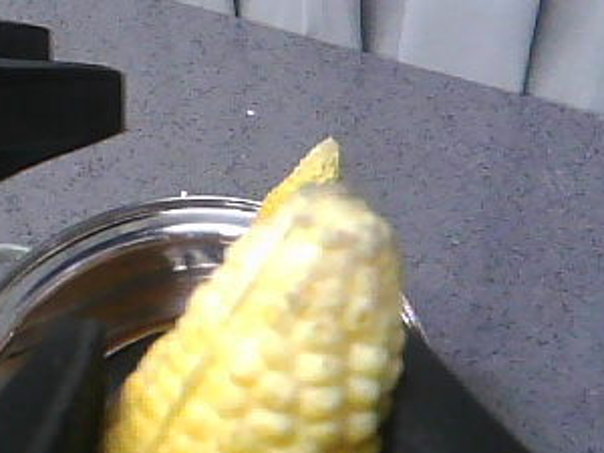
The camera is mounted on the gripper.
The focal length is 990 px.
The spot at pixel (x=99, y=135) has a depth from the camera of 31.2 cm.
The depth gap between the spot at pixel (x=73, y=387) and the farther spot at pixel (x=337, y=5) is 68.3 cm.
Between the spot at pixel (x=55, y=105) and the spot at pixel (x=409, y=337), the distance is 21.4 cm.
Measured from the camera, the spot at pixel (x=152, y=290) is 52.8 cm away.
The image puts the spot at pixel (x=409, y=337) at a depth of 10.8 cm.
